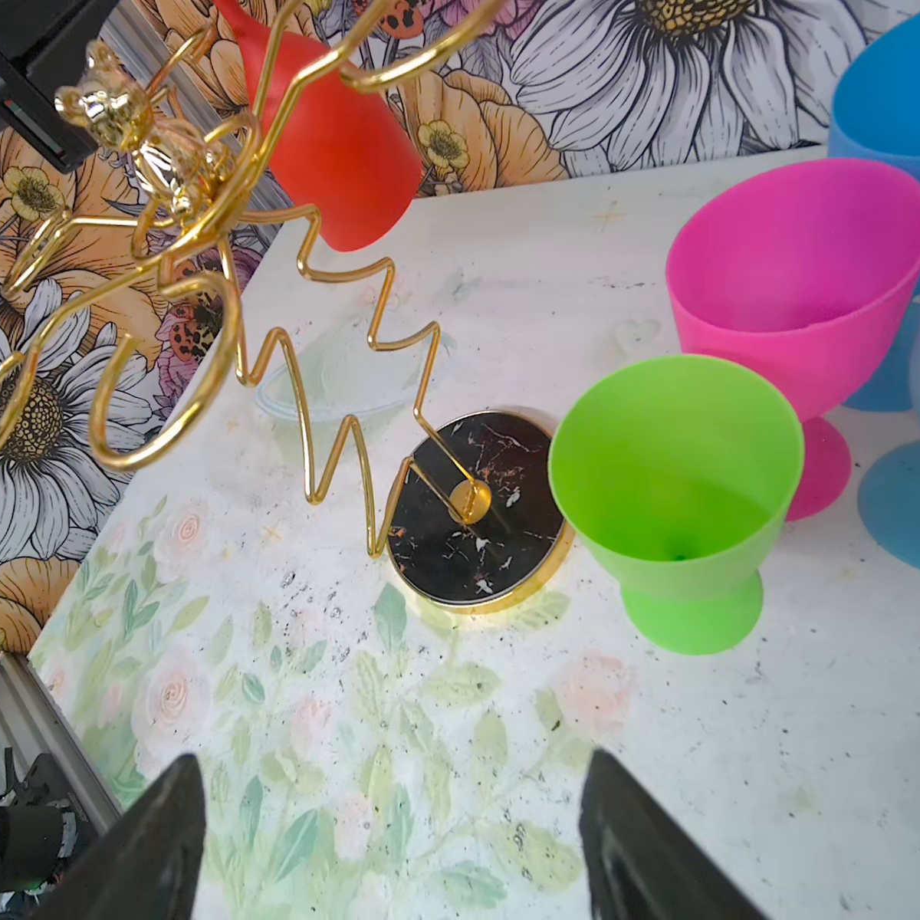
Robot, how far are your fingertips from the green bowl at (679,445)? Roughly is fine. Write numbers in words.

Twenty-one centimetres.

